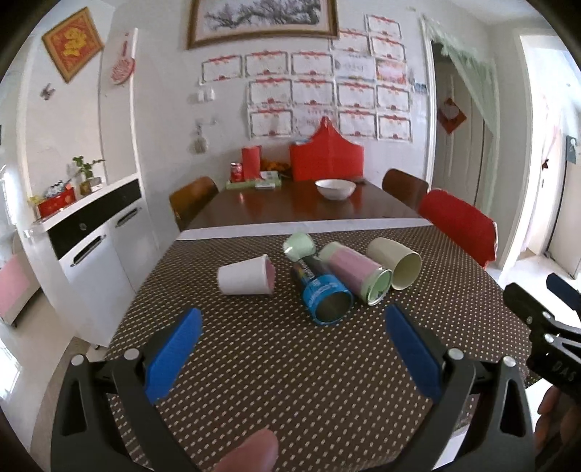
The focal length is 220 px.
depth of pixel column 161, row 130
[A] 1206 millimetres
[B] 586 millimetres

A

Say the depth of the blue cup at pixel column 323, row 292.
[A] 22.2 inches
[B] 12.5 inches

B

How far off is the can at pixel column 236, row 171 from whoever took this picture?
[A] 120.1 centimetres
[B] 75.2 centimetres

A

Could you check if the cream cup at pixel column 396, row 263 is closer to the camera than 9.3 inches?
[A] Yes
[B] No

B

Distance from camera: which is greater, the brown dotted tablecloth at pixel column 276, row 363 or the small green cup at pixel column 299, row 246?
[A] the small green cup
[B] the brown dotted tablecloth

A

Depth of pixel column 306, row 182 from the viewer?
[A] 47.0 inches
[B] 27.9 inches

A

